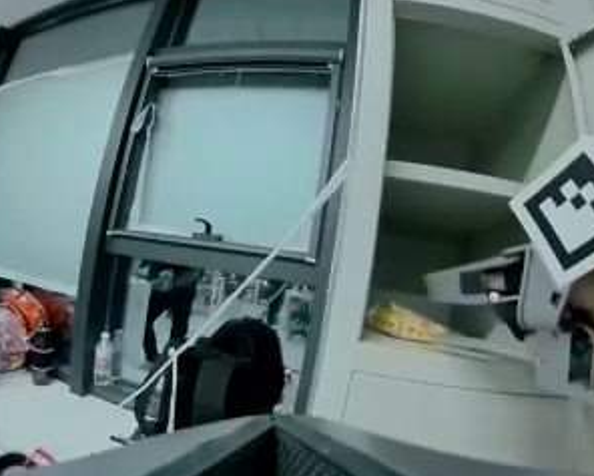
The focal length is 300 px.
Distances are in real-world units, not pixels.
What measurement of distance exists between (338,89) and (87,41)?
5.087 feet

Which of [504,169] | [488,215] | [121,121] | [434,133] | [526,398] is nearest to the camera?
[526,398]

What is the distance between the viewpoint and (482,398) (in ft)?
0.839

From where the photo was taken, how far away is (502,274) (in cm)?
20.3

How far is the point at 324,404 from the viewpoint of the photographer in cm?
26.8

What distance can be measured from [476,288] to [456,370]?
0.097 metres

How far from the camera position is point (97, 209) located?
106.7cm

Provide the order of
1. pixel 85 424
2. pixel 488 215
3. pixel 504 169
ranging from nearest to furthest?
1. pixel 488 215
2. pixel 504 169
3. pixel 85 424

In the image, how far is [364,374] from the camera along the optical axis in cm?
27.1

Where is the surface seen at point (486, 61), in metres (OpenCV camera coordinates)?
(0.289, -0.272, 0.396)

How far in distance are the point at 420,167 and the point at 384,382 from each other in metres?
0.247

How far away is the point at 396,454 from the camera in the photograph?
0.243 feet

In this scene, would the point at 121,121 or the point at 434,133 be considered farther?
the point at 121,121

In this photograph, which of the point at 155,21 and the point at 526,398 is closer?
the point at 526,398

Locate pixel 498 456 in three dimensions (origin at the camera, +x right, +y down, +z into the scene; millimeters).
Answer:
(221, 224, 243)

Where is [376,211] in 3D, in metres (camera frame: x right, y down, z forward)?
(0.078, -0.026, 0.295)

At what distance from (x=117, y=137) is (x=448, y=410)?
4.498 feet

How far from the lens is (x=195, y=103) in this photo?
1.219 m

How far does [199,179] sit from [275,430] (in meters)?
1.176

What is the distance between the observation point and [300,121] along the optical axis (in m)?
1.154

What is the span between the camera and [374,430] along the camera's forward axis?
0.854ft

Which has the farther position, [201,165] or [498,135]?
[201,165]

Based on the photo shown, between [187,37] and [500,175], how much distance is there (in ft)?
5.150
